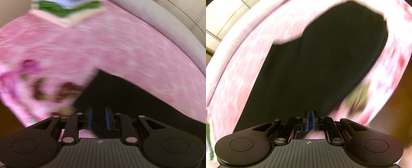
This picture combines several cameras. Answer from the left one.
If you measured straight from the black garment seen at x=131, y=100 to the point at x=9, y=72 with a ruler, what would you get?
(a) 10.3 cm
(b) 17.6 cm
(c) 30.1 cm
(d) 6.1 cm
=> c
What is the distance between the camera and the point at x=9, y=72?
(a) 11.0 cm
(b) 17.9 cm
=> b
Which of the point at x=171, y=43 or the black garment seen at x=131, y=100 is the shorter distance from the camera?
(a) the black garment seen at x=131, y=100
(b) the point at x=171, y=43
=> a
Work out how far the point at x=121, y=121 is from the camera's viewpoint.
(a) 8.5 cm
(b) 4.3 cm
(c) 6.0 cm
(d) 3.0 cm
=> a
